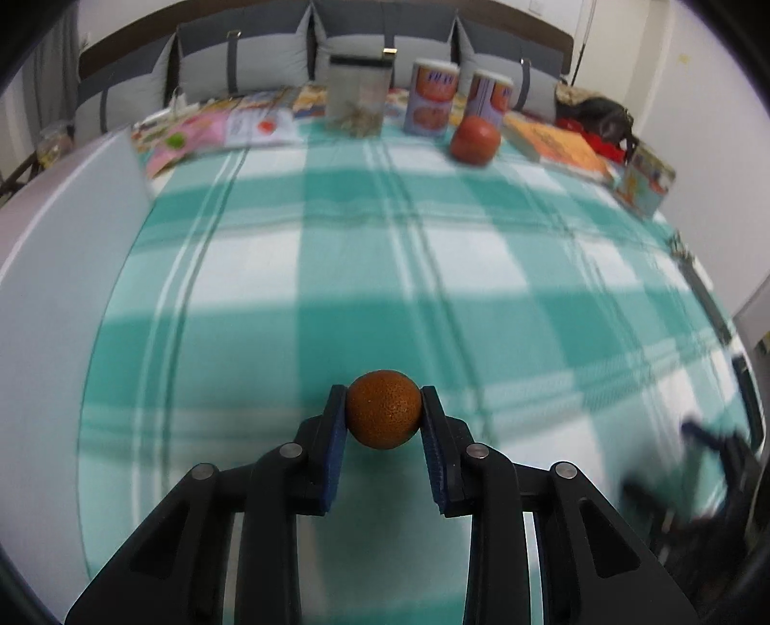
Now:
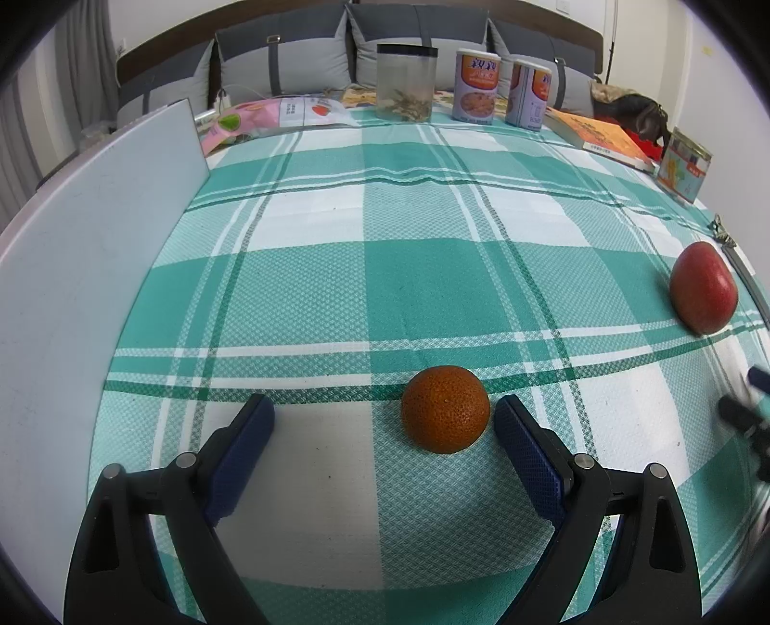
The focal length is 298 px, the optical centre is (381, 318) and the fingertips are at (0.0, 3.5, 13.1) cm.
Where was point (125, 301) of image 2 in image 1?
[82, 362]
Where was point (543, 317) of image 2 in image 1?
[468, 377]
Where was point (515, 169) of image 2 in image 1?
[461, 196]
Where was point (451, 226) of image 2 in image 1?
[385, 276]
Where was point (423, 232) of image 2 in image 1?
[356, 285]
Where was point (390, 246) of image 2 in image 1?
[321, 308]
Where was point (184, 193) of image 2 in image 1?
[128, 235]
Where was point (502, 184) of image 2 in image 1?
[444, 214]
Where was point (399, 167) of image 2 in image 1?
[339, 199]
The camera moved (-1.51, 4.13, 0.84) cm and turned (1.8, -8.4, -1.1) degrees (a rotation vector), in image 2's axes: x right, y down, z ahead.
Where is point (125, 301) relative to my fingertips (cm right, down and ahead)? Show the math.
Match in image 1: (82, 362)
Lens distortion: too large to triangulate
Depth by eye ≈ 14.3 cm
Right of the camera ≈ -17.0 cm
Down from the camera ≈ -1.1 cm
Offset = (right, down, depth) − fingertips = (-17.0, -1.1, 14.3) − (0.0, 3.5, 13.1) = (-17.0, -4.6, 1.2) cm
Between the fingers? no
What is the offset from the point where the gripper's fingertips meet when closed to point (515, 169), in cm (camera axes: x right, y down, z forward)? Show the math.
Match in image 1: (461, 196)
Lens distortion: too large to triangulate
Depth by eye ≈ 25.2 cm
Right of the camera ≈ 13.5 cm
Down from the camera ≈ -15.0 cm
Offset = (right, down, depth) − fingertips = (13.5, -15.0, 25.2) − (0.0, 3.5, 13.1) = (13.5, -18.5, 12.1) cm
Between the fingers? no
